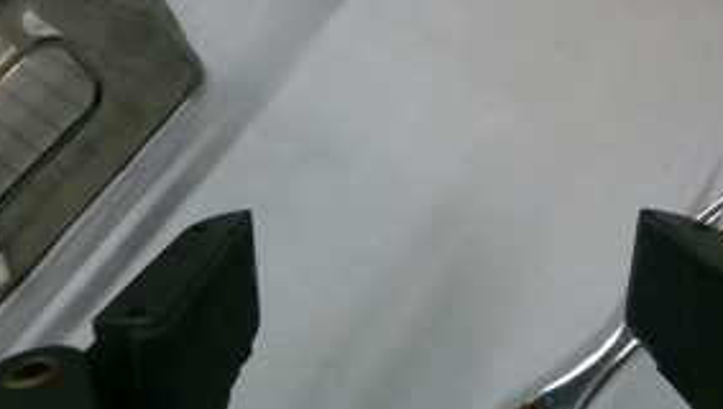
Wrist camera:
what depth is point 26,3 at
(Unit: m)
0.134 m.
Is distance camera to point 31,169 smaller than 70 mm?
No
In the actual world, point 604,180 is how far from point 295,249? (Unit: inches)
About 4.1 in, straight-line.
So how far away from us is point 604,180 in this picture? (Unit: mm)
About 177 mm.
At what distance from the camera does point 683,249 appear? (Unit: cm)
8.2 cm or so.
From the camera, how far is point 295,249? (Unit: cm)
Estimated at 17.9 cm.
